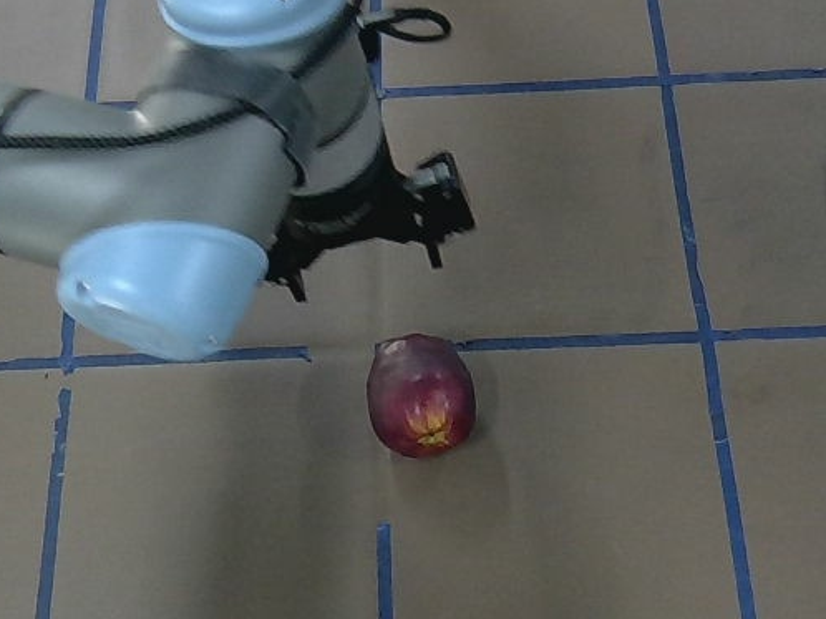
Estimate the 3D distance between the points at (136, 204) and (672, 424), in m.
0.51
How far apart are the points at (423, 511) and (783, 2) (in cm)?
55.1
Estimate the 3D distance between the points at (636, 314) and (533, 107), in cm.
20.6
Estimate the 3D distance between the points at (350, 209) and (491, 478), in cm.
28.7
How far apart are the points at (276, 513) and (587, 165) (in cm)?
38.1
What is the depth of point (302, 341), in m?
0.89
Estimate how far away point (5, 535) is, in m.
0.84
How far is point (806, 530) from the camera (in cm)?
80.9
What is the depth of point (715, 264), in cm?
90.1
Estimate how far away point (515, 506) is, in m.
0.83
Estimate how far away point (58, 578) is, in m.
0.83
